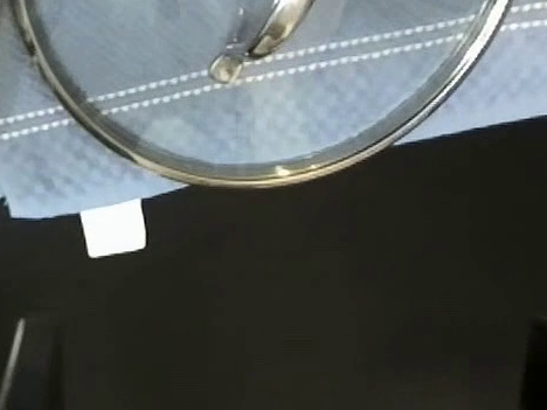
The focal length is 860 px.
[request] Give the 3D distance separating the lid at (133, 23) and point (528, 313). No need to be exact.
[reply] 34 cm
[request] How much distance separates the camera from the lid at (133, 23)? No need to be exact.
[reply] 44 cm
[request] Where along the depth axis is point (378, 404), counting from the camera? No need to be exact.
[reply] 62 cm
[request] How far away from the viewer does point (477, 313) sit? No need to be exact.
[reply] 60 cm
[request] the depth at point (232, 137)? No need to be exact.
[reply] 48 cm
